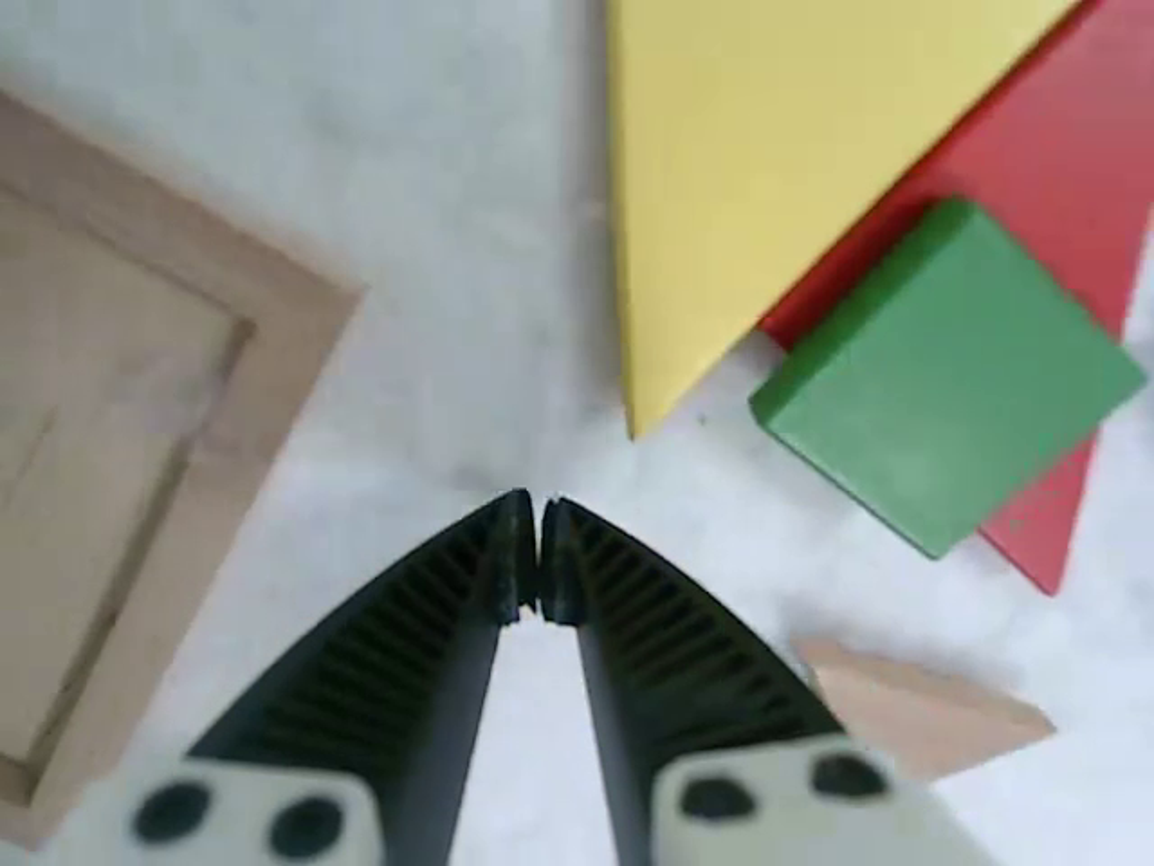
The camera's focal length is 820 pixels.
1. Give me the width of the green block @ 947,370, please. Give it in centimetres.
~4.2cm
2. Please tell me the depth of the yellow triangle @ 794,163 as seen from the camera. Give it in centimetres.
~12.2cm
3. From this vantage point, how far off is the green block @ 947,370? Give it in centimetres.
~12.2cm
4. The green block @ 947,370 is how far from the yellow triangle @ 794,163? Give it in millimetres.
~38mm
